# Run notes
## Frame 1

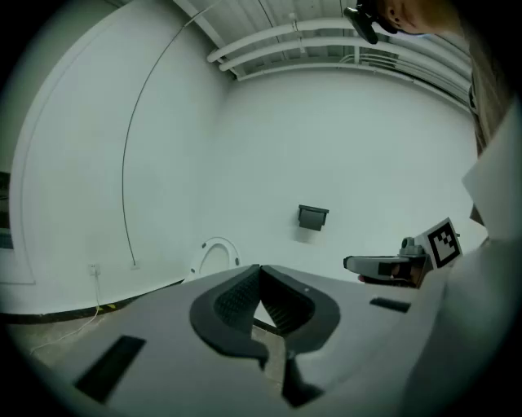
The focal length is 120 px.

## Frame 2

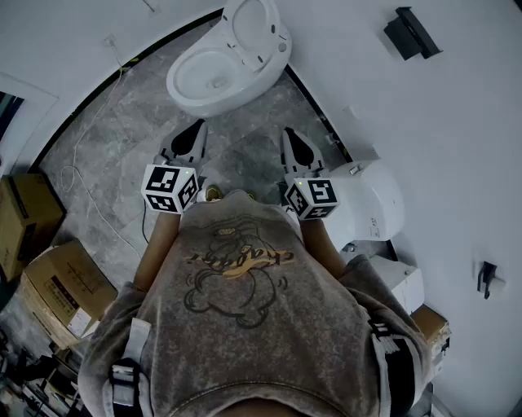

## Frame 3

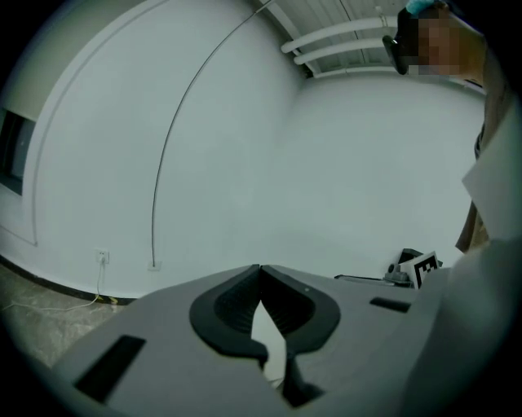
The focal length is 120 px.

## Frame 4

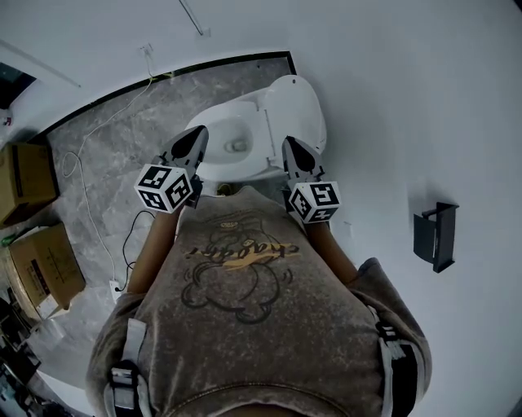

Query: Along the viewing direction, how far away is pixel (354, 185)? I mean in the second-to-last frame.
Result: 23.1 in
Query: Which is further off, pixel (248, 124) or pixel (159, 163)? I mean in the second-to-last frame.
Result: pixel (248, 124)
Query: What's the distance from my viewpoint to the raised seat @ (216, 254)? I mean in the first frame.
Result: 27.1 in
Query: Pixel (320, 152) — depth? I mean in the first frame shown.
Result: 31.2 in
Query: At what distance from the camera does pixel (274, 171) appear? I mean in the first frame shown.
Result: 36.4 in
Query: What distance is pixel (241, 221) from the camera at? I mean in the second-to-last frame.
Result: 41.1 in
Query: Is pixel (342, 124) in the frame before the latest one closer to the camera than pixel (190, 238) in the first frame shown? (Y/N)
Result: Y
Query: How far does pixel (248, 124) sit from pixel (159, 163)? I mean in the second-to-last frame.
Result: 26.0 in
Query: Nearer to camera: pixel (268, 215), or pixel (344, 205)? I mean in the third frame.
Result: pixel (344, 205)
